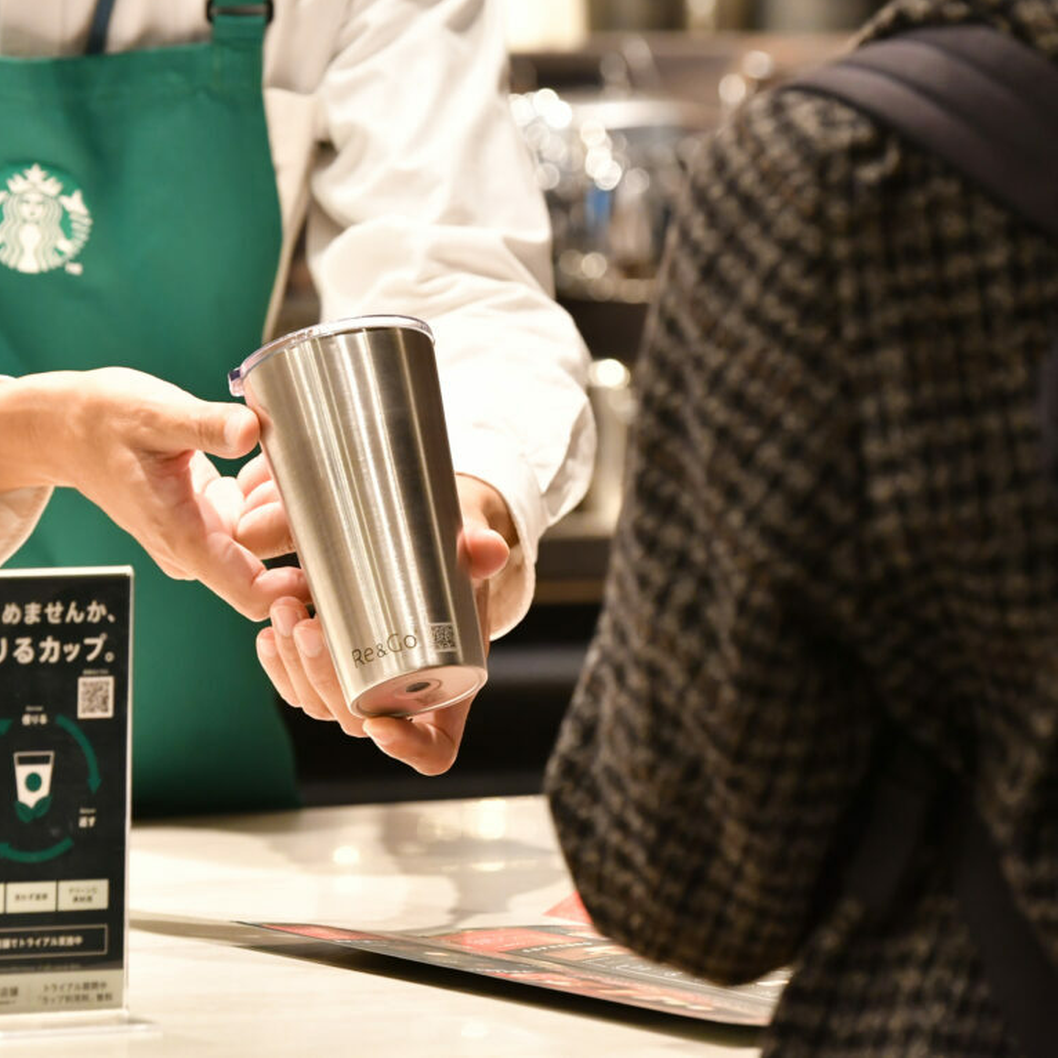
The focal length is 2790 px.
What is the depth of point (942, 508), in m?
0.908
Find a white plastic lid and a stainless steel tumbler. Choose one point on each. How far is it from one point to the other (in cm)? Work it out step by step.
White plastic lid: pixel (316, 334), depth ≈ 123.3 cm
Stainless steel tumbler: pixel (372, 507), depth ≈ 124.3 cm
Offset across the image ≈ 8.0 cm
Depth offset = 124.3 - 123.3 = 1.0 cm
Straight-line distance = √(offset across the image² + depth offset²) = √(8.0² + 1.0²) = 8.1 cm
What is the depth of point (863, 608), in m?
0.925
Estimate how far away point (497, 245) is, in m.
1.774
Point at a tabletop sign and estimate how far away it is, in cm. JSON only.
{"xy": [31, 793], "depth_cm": 118.7}
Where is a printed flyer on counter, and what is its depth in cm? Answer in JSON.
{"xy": [566, 964], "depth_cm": 132.6}
